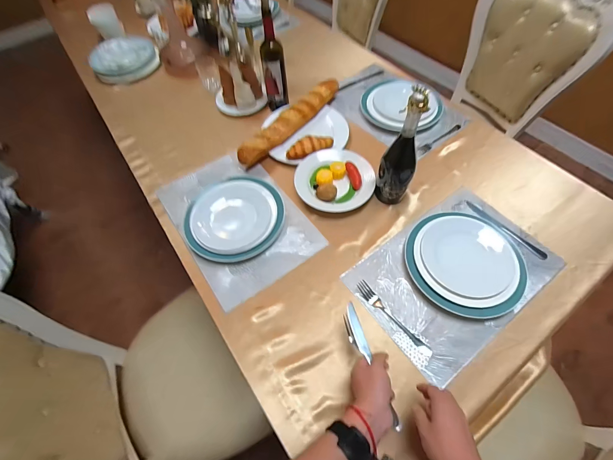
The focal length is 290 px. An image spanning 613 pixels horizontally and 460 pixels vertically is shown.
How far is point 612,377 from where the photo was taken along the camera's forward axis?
147.1cm

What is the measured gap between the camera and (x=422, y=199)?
0.828m

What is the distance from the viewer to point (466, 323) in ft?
2.148

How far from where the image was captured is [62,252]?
1484mm

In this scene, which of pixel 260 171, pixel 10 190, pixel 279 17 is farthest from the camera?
pixel 10 190

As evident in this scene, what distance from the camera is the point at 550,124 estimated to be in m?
1.954

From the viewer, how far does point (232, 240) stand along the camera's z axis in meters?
0.762

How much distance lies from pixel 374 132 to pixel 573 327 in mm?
1597

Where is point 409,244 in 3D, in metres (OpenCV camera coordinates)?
(0.253, 0.036, 0.724)

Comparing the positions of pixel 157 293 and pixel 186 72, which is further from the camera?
pixel 157 293

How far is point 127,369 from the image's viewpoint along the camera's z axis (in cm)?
92.3

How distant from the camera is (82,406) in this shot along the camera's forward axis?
65.7 centimetres

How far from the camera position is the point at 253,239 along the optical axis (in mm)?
770

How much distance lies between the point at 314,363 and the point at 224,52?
1.318 metres

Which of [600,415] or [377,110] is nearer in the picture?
[377,110]

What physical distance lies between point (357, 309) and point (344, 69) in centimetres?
97.5

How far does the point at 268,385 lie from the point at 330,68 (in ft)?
3.787

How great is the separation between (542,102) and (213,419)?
168.4 cm

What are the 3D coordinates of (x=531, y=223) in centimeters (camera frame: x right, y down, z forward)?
(59.1, -1.8, 77.5)

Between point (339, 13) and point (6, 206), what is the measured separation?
7.101ft

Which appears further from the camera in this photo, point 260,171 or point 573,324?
point 573,324

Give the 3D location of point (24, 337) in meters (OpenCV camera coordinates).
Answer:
(-0.656, 0.250, 0.685)

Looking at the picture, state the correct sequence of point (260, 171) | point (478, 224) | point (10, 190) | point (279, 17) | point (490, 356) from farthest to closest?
1. point (10, 190)
2. point (279, 17)
3. point (260, 171)
4. point (478, 224)
5. point (490, 356)
